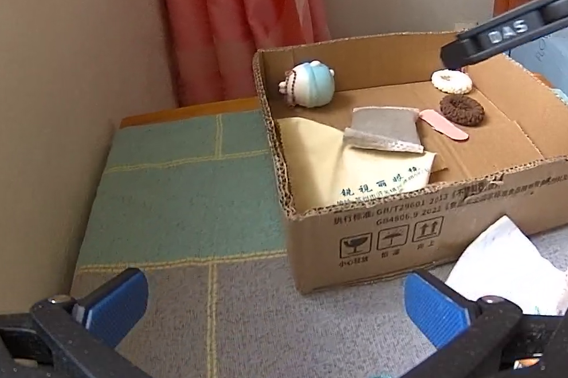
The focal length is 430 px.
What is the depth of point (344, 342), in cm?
24.9
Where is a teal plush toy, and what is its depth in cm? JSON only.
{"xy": [308, 86], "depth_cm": 40.8}
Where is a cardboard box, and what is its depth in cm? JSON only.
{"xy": [534, 164], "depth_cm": 23.9}
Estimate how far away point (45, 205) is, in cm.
30.1
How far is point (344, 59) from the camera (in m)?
0.441
